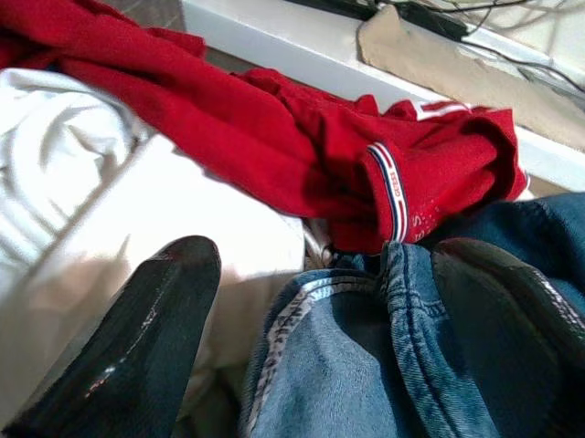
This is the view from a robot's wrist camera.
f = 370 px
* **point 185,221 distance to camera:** 18 cm
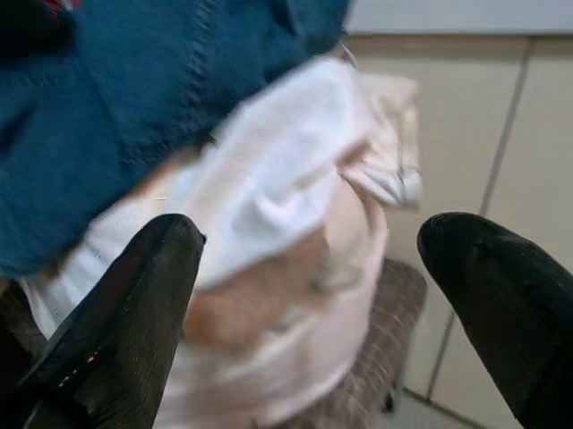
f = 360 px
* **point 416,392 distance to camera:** 64 cm
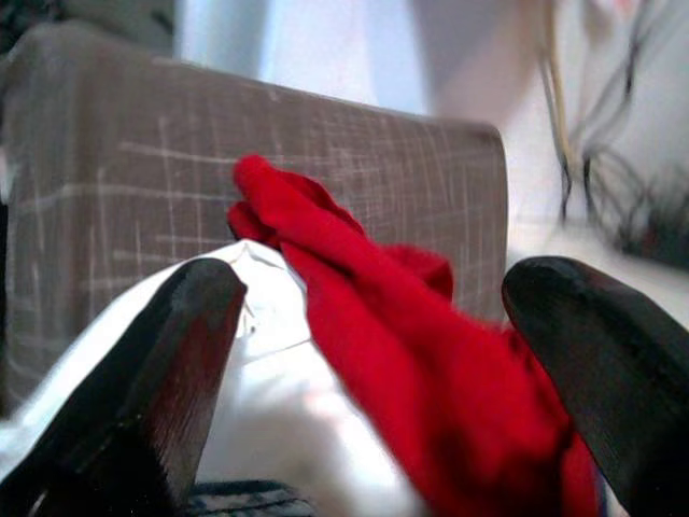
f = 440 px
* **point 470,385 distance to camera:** 17 cm
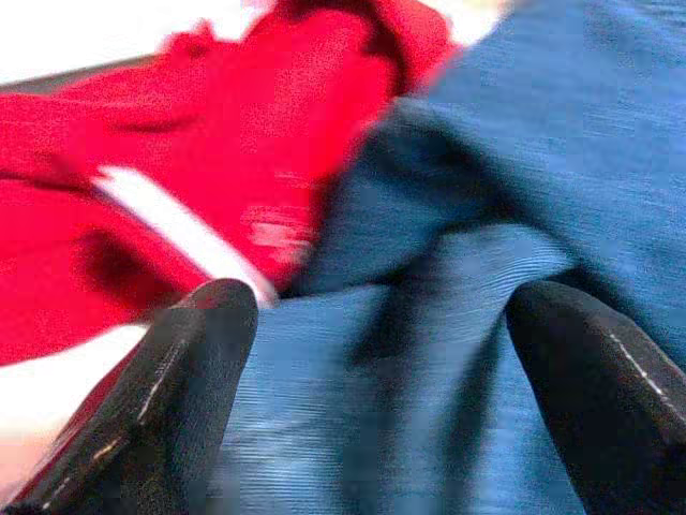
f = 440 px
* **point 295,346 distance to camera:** 12 cm
